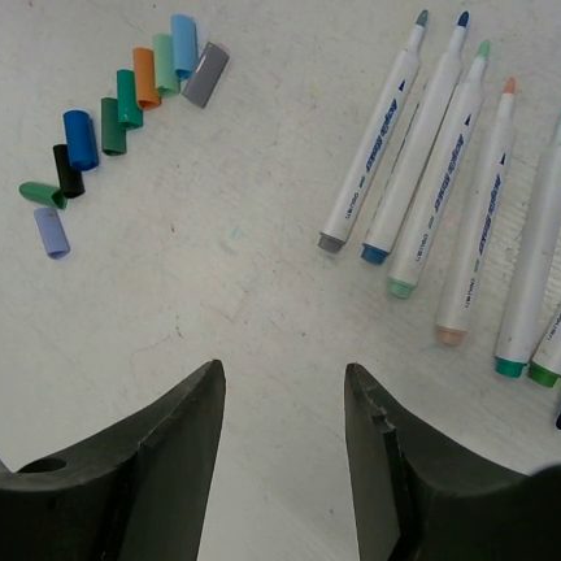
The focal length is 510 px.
Operator: Left or right of the claw is the blue cap at x=48, y=221?
Robot: Left
Operator: Left or right of the claw is the white pen at x=461, y=286?
Robot: Right
Operator: Along the approach axis only, how far from the fingertips to the blue cap at x=48, y=221?
Robot: Approx. 159 mm
Operator: How far must I push the gripper forward so the fingertips line up with the white pen at x=461, y=286?
Robot: Approx. 63 mm
